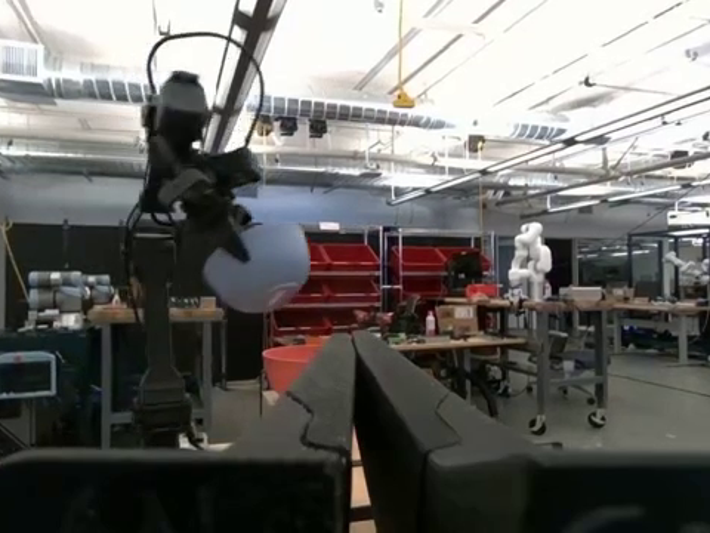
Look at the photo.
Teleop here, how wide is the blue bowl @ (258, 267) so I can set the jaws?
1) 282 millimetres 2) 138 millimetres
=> 2)
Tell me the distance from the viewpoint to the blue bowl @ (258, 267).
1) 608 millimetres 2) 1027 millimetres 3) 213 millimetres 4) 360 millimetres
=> 1)
